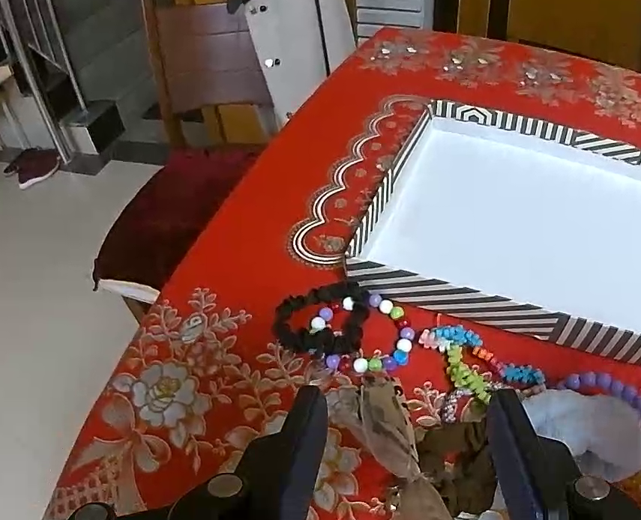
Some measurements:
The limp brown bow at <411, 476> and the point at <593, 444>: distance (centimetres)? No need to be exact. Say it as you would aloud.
Ten centimetres.

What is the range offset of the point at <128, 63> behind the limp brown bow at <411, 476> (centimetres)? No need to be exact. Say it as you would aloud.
Two hundred three centimetres.

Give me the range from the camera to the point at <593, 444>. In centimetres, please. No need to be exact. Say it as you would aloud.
Nineteen centimetres.

